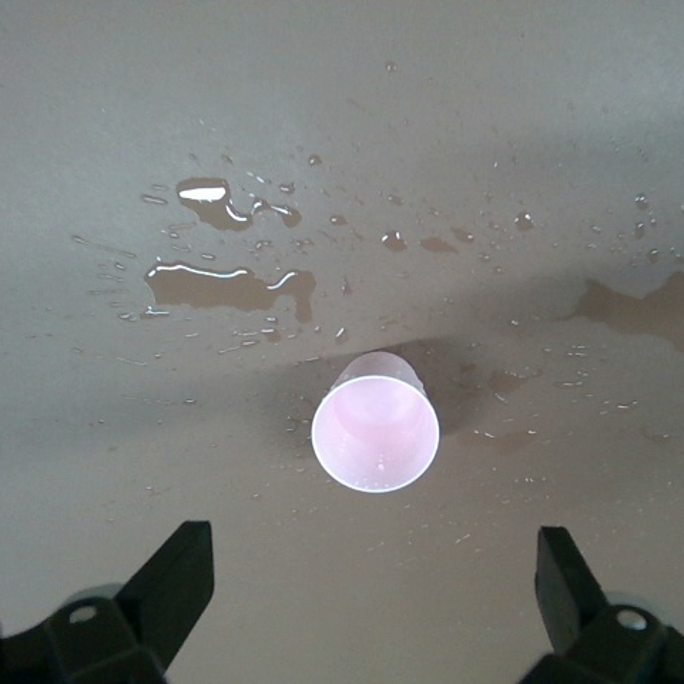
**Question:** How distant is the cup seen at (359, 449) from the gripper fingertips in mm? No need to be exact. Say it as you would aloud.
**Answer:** Two hundred sixteen millimetres.

